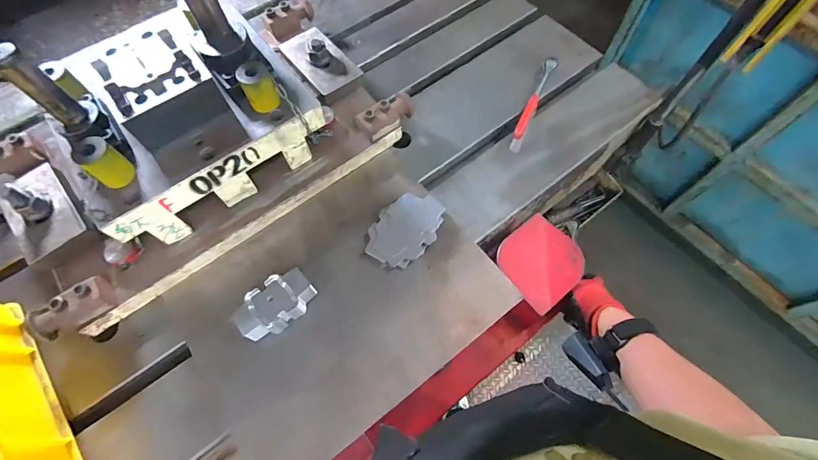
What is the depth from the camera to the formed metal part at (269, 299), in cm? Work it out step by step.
Edges: (240, 333), (307, 279)
Actual span across the line of sight ≈ 11.9 cm
Apparent span = √((307 - 240)² + (333 - 279)²) = 86 px
Focal length ≈ 390 px
Distance from the camera = focal length · actual span / apparent span = 390 · 11.9 / 86 = 54.0 cm
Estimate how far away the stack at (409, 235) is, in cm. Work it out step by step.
Edges: (430, 195), (382, 263)
Actual span across the line of sight ≈ 12.7 cm
Apparent span = √((430 - 382)² + (263 - 195)²) = 83 px
Distance from the camera = focal length · actual span / apparent span = 390 · 12.7 / 83 = 59.7 cm
